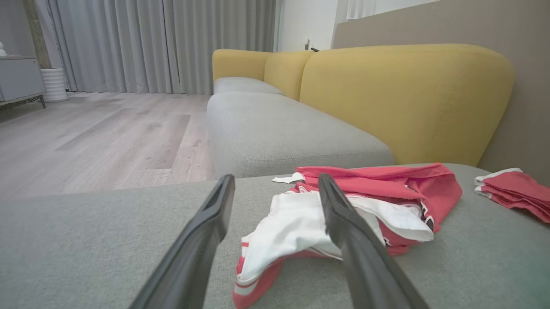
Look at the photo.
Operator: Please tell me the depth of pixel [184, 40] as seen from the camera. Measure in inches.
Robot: 117.0 inches
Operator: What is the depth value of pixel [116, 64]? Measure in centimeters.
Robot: 284.7 centimeters
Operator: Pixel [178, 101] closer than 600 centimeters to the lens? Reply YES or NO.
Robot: YES
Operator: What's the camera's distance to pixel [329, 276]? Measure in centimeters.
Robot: 20.0 centimeters
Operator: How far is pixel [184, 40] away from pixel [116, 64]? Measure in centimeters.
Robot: 100.2 centimeters
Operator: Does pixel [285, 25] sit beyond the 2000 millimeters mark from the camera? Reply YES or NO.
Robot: YES
